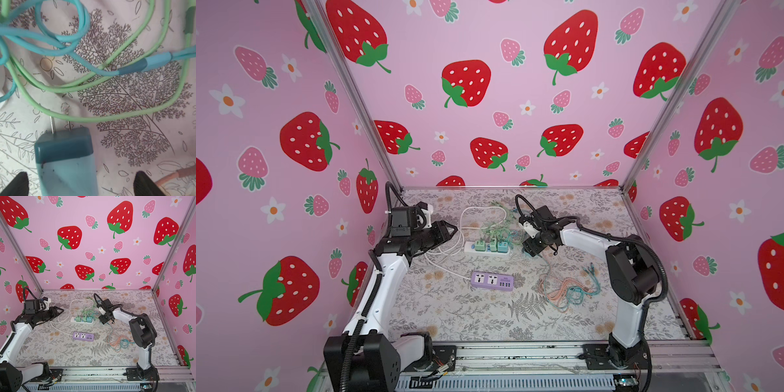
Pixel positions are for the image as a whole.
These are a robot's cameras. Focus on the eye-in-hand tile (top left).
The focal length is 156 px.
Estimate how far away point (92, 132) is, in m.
0.135
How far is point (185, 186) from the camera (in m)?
0.138
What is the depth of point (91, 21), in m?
0.132
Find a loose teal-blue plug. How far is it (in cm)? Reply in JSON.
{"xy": [67, 166], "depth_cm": 10.8}
